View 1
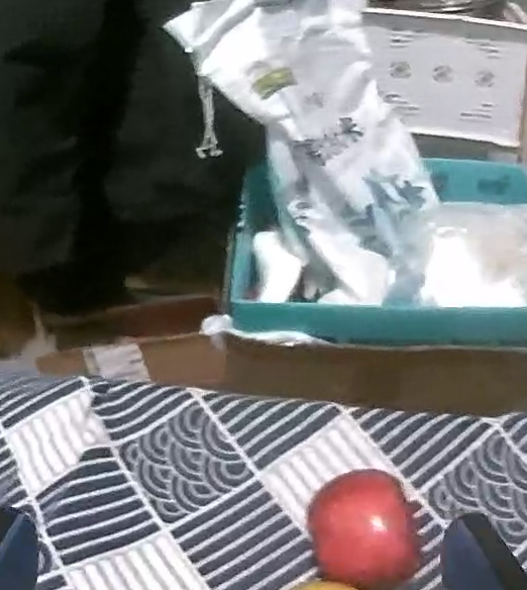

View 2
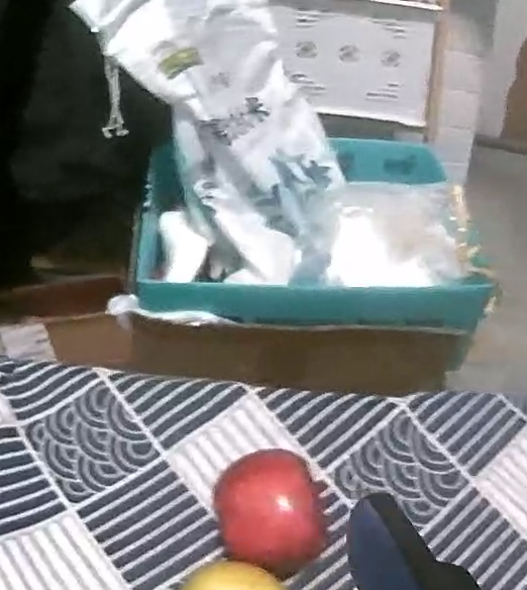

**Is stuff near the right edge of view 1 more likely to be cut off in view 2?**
no

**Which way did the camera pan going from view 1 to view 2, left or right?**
right

